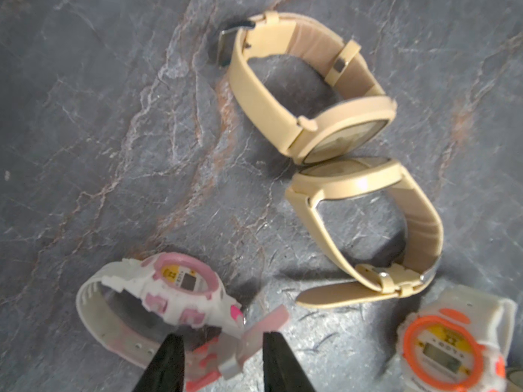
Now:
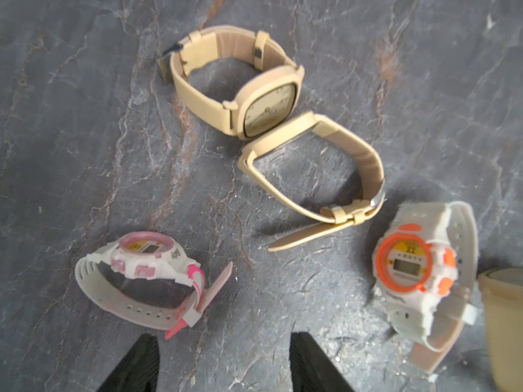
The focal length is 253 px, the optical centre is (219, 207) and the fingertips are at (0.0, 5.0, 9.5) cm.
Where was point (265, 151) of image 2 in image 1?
[338, 196]
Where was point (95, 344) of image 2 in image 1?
[49, 364]
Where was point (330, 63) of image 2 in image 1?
[405, 102]
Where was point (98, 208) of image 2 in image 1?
[89, 195]
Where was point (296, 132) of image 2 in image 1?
[380, 184]
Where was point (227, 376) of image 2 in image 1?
out of view
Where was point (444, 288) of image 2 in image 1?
out of view
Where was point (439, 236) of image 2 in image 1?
[491, 338]
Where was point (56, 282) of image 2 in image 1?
[11, 276]
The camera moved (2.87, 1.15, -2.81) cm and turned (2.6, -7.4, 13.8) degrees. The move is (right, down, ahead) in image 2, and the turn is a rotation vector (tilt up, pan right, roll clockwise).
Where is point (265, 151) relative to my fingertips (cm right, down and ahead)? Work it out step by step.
In image 1: (338, 196)
Lens distortion: small
Corrected for the turn = (338, 196) rotated by (-2.6, 7.4, -13.8) degrees = (375, 173)
Parallax in x = 375 − 265 = 110 px
Pixels from centre = 375 − 219 = 156 px
Depth = (focal length × move right − pixels from centre × move ahead) ÷ parallax = (253 × 2.87 − 156 × (-2.81)) ÷ 110 = (726.11 − (-438.36)) ÷ 110 = 1164.47 ÷ 110 = 10.6 cm
Right of the camera = (x − centre x) × depth ÷ focal length = (265 − 219) × 10.6 ÷ 253 = 1.9 cm
Down from the camera = (y − centre y) × depth ÷ focal length = (151 − 207) × 10.6 ÷ 253 = -2.3 cm
Offset = (right, down, depth) − fingertips = (1.9, -2.3, 10.6) − (0.0, 5.0, 9.5) = (1.9, -7.3, 1.1) cm
Would closing now pinch that exact spot? no
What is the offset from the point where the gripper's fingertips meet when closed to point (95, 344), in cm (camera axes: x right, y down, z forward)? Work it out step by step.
In image 1: (49, 364)
Lens distortion: small
Corrected for the turn = (49, 364) rotated by (-2.6, 7.4, -13.8) degrees = (129, 401)
Parallax in y = 401 − 344 = 57 px
Pixels from centre = 401 − 207 = 194 px
Depth = (focal length × move down − pixels from centre × move ahead) ÷ parallax = (253 × 1.15 − 194 × (-2.81)) ÷ 57 = (290.95 − (-545.14)) ÷ 57 = 836.09 ÷ 57 = 14.7 cm
Right of the camera ≈ -7.3 cm
Down from the camera ≈ 7.5 cm
Offset = (right, down, depth) − fingertips = (-7.3, 7.5, 14.7) − (0.0, 5.0, 9.5) = (-7.3, 2.5, 5.2) cm
Would closing now pinch that exact spot? no
